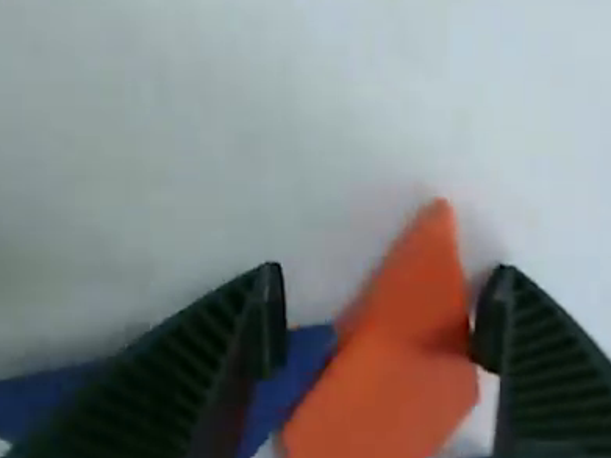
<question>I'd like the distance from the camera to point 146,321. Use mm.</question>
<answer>Approximately 126 millimetres.</answer>
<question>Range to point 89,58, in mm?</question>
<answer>Estimated at 111 millimetres.</answer>
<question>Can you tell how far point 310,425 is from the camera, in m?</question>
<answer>0.134 metres or so.</answer>
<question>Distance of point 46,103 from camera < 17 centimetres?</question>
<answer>yes</answer>
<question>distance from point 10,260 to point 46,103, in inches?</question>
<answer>The distance is about 1.1 inches.</answer>
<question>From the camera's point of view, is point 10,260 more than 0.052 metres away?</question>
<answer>yes</answer>
